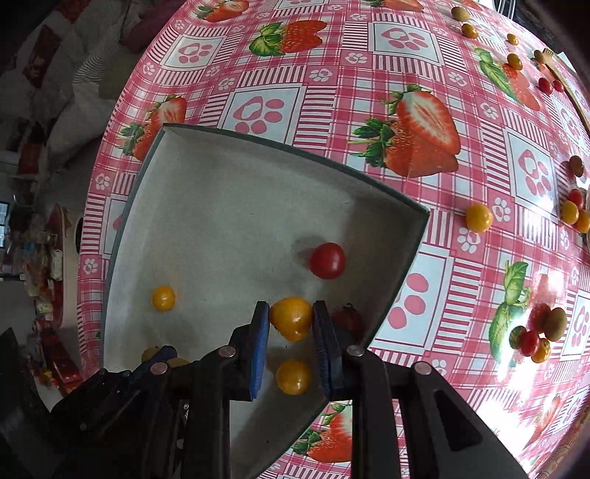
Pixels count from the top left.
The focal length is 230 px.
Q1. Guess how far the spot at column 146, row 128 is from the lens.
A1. 19.6 centimetres

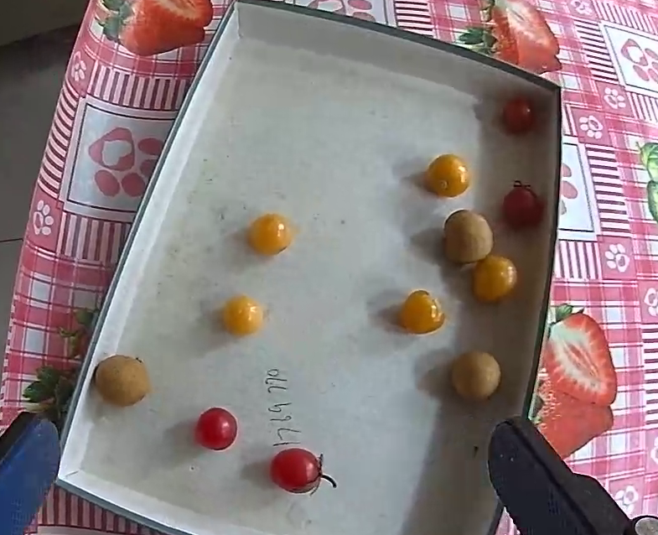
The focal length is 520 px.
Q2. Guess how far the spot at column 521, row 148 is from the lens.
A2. 30.9 centimetres

